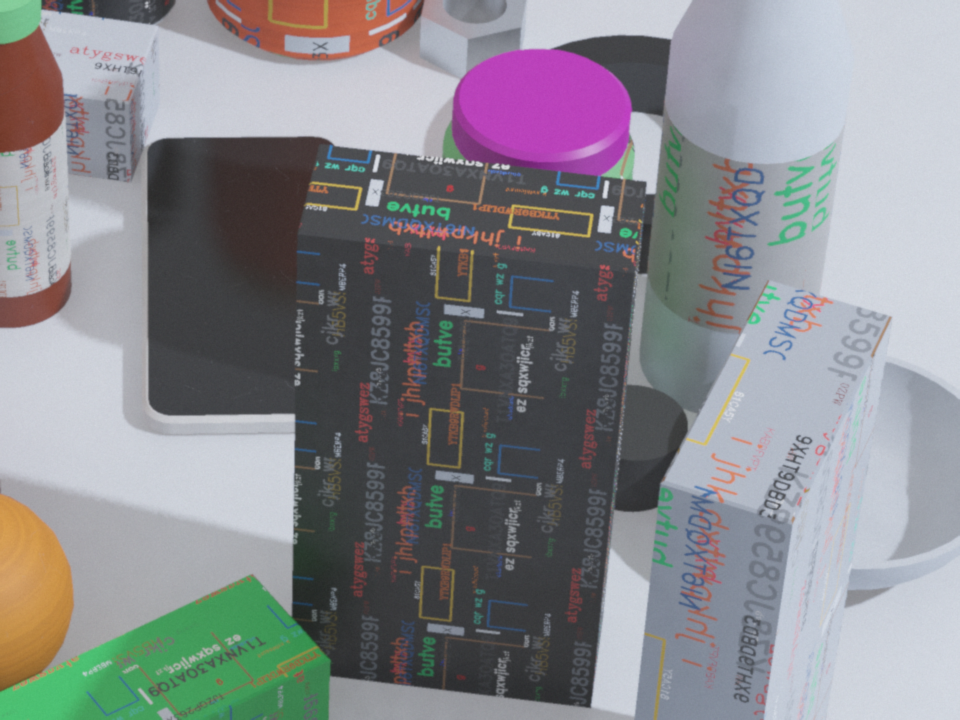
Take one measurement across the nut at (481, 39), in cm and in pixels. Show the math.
True size ≈ 4.0 cm
Opposite edges: (420, 39), (523, 39)
Apparent size = 523 - 420 = 103 px
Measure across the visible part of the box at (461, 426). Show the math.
True size ≈ 9.7 cm
Opposite edges: (295, 410), (620, 442)
Apparent size = √((620 - 295)² + (442 - 410)²) = 327 px
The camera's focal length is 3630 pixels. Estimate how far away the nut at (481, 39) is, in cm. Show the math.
Distance from the camera = focal length × true size / apparent size = 3630 × 4.0 / 103 = 141.0 cm
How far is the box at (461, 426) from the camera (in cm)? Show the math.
Distance from the camera = focal length × true size / apparent size = 3630 × 9.7 / 327 = 107.7 cm
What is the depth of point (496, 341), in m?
1.055
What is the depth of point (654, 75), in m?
1.367
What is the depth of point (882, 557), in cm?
120.7
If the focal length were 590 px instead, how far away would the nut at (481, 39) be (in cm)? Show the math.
Distance from the camera = focal length × true size / apparent size = 590 × 4.0 / 103 = 22.9 cm
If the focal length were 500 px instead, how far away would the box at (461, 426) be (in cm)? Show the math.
Distance from the camera = focal length × true size / apparent size = 500 × 9.7 / 327 = 14.8 cm
